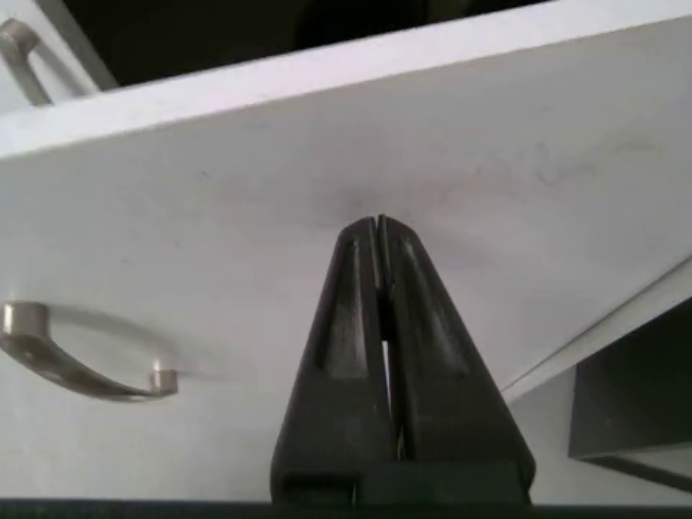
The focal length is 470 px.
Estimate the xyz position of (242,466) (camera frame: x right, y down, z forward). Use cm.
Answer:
(-19.3, 38.7, 89.3)

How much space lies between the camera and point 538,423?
2.840ft

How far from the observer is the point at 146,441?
925mm

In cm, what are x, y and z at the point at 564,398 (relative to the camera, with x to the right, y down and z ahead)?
(40.0, 25.4, 87.4)

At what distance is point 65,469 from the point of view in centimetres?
92.4

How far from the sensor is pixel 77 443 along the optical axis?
938 mm

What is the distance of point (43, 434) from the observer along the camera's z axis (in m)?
0.951

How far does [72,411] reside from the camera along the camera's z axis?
960 mm

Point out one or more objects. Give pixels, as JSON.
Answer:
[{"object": "metal handle", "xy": [87, 369]}]

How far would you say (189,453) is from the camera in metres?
0.910

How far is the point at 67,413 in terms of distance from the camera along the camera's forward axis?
0.961 metres
